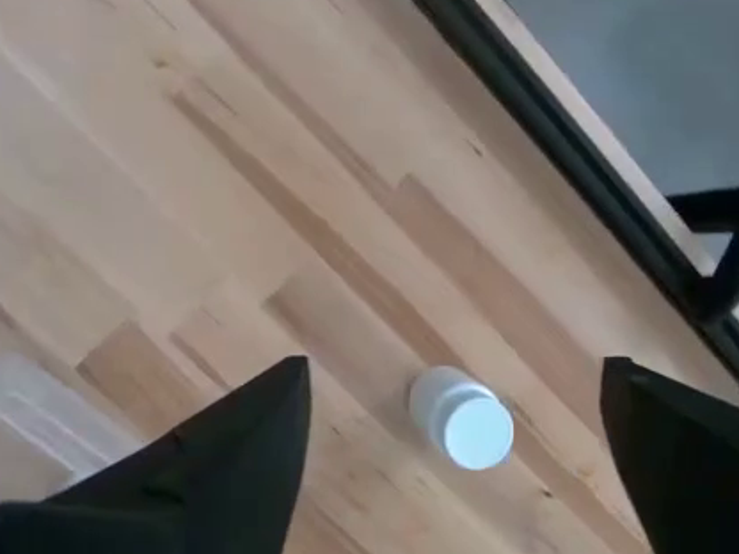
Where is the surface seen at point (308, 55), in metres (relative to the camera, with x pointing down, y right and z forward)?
(-0.122, -0.033, 0.319)

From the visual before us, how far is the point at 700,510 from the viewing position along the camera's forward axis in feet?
0.24

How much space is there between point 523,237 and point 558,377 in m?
0.09

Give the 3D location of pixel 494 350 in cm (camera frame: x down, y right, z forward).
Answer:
(4.4, 7.6, 34.2)

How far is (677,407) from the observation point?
0.08 m

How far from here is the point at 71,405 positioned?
307 mm

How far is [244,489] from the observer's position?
7.5 cm

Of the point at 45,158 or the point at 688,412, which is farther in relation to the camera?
the point at 45,158

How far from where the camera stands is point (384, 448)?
333mm

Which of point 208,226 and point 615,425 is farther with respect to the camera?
point 208,226

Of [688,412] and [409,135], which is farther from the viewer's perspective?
[409,135]

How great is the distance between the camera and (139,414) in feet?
1.02

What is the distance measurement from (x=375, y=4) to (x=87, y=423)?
0.28 m

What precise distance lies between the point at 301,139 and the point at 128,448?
0.622 feet

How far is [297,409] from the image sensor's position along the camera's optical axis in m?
0.10

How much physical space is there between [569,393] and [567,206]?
116 mm

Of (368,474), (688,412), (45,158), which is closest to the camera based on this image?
(688,412)

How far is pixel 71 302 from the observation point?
1.001 feet

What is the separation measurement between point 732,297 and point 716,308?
0.01 m

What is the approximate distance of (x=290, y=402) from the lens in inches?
3.60

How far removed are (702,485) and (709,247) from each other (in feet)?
1.09

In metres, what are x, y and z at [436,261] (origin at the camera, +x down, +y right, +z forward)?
(-0.009, 0.040, 0.334)

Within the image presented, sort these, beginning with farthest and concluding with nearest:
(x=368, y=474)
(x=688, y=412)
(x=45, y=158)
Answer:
(x=368, y=474)
(x=45, y=158)
(x=688, y=412)
